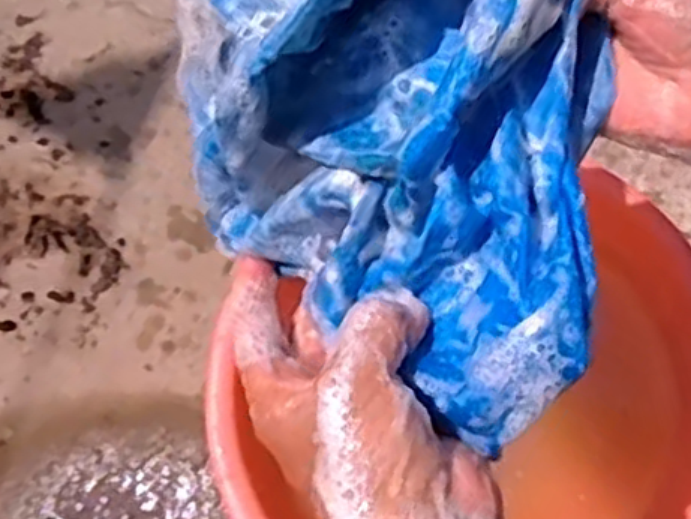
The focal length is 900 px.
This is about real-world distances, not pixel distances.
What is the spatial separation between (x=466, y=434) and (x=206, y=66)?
0.172 m

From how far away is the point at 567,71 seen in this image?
31.4 centimetres

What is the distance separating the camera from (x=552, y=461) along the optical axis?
0.695 meters

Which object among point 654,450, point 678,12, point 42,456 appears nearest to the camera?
point 678,12

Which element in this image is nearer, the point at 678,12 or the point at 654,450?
the point at 678,12

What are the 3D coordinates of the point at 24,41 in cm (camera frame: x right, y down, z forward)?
(-30.6, -21.1, 89.5)

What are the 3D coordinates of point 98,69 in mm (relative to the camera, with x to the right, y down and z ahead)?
(-232, -181, 874)

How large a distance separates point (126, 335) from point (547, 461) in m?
0.373

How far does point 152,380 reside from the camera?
2.609ft

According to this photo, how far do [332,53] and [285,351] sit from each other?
11.4 cm

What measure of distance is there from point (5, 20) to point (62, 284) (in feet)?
0.906

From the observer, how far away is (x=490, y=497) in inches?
11.81

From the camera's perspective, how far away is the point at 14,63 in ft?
2.921

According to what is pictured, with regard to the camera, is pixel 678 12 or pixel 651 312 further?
pixel 651 312

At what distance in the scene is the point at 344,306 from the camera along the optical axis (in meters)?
0.331

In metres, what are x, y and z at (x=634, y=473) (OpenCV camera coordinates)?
(0.217, 0.160, 0.670)

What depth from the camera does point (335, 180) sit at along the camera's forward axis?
33.2cm

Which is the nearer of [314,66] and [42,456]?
[314,66]

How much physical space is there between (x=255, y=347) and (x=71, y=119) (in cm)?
58.8

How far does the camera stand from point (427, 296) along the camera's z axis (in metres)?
0.337

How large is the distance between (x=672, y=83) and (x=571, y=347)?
10.7 cm

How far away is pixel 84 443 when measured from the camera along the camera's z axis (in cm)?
79.2

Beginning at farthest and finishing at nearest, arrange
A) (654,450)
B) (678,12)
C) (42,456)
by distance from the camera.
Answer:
(42,456), (654,450), (678,12)
